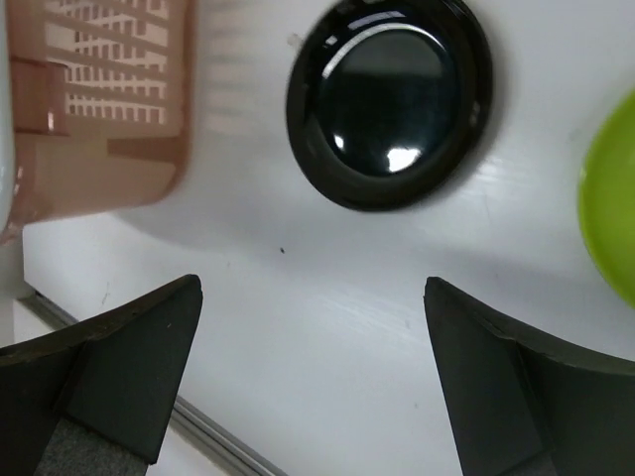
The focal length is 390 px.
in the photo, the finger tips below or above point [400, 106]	below
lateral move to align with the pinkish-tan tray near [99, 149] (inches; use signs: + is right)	-7
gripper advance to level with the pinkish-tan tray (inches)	6
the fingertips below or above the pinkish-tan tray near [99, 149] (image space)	below
